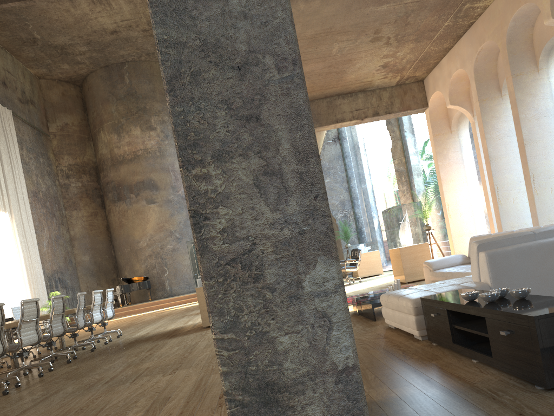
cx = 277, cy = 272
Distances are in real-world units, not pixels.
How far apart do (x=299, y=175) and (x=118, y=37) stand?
21.9m

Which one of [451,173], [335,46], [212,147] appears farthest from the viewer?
[451,173]

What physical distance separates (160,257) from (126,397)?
19.0 metres

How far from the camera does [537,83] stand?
650 cm

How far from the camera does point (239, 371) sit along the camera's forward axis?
4.96 ft

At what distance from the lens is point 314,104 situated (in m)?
9.23

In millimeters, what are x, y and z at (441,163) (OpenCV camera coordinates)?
(3256, -2142, 9396)

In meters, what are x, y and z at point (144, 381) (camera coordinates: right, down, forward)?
(-1.25, 1.03, 4.50)

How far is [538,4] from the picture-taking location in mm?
5695

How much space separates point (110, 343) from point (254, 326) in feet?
26.3

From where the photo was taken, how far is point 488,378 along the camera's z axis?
263 centimetres

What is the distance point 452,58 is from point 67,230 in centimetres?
1916

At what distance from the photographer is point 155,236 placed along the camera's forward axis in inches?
881

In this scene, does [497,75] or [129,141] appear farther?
[129,141]

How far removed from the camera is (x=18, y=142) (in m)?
18.9

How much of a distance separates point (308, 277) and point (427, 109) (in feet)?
29.5

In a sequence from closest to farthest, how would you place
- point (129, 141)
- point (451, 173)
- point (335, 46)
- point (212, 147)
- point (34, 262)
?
point (212, 147) < point (335, 46) < point (451, 173) < point (34, 262) < point (129, 141)

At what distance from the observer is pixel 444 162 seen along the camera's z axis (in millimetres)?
9402

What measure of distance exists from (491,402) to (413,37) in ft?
21.6

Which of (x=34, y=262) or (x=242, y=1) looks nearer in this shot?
(x=242, y=1)

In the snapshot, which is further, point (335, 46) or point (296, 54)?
point (335, 46)

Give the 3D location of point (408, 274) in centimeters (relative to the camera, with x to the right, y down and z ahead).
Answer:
(258, 5, 933)

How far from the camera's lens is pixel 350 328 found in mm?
1530
